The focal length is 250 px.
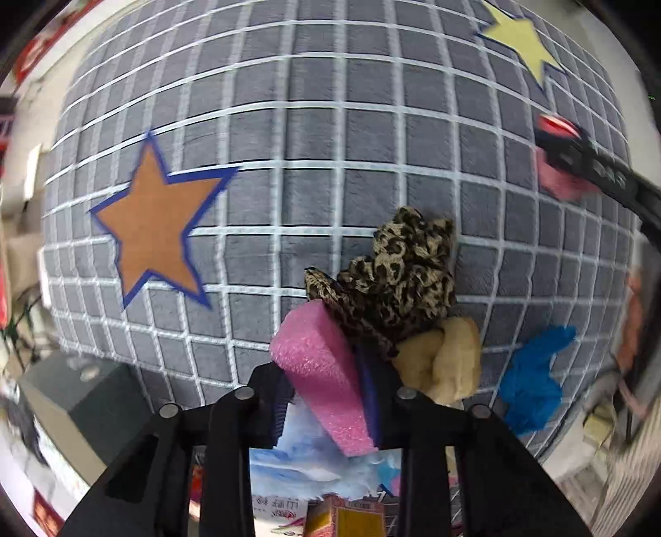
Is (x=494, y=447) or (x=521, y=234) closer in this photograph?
(x=494, y=447)

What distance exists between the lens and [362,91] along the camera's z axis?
0.14 metres

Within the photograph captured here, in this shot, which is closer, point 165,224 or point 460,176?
point 460,176

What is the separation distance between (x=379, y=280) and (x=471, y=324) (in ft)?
0.27

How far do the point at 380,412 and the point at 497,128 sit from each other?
21.5cm

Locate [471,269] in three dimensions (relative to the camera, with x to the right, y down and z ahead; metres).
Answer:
(0.113, -0.010, 0.171)

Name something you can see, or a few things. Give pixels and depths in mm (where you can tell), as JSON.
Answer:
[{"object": "pink foam wedge", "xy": [322, 371], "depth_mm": 93}, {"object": "cream cloth", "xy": [442, 364], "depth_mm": 153}, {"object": "leopard-print cloth", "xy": [400, 272], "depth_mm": 138}, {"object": "orange star", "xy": [154, 231], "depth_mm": 181}, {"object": "grey mat", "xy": [313, 198], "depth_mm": 168}, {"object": "blue cloth", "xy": [533, 376]}]

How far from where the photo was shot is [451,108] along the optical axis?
141 millimetres

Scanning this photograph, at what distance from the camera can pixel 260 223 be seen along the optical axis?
0.17 meters

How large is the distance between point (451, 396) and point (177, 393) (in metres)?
0.27

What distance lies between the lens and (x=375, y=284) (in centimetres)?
14.1

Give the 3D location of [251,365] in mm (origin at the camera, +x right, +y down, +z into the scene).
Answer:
(-64, 73, 207)

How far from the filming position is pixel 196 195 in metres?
0.17

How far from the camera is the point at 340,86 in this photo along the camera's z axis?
14.4 cm

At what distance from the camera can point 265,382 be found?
86 mm

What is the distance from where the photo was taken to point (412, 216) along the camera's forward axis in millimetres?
138

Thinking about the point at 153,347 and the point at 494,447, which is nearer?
the point at 494,447

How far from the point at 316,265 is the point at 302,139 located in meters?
0.09
